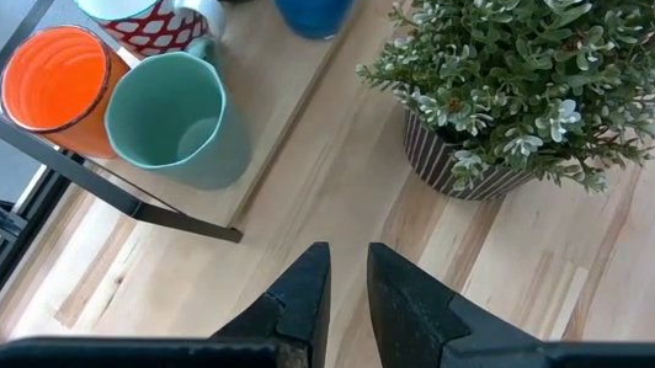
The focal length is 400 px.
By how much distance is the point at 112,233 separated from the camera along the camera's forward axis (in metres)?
0.41

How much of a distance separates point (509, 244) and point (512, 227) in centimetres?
1.6

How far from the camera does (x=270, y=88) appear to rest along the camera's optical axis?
0.38m

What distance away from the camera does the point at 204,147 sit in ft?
0.86

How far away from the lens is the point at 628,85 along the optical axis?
19.7 cm

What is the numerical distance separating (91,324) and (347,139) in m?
0.31

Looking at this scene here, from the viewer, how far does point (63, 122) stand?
26.9 centimetres

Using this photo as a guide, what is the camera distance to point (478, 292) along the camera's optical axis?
14.00 inches

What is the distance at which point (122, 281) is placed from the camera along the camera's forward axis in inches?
15.39

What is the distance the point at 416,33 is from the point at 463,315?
0.20 meters

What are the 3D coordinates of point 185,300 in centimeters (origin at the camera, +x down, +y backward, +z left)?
(11.4, -38.0, 13.8)

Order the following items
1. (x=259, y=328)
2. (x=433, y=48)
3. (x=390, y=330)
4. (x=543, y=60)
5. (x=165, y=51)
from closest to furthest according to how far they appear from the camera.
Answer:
(x=259, y=328) → (x=390, y=330) → (x=543, y=60) → (x=433, y=48) → (x=165, y=51)

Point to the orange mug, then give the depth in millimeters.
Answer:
(57, 84), 301 millimeters

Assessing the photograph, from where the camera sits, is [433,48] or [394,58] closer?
[433,48]

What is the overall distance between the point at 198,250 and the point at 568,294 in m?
0.34

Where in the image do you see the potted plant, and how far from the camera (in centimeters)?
(525,78), 20.2 centimeters

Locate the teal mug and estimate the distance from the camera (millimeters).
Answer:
(172, 122), 340 millimeters

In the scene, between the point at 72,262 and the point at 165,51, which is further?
the point at 72,262

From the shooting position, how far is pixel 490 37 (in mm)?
199

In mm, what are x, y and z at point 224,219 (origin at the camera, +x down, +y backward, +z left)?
(32, -352, 92)
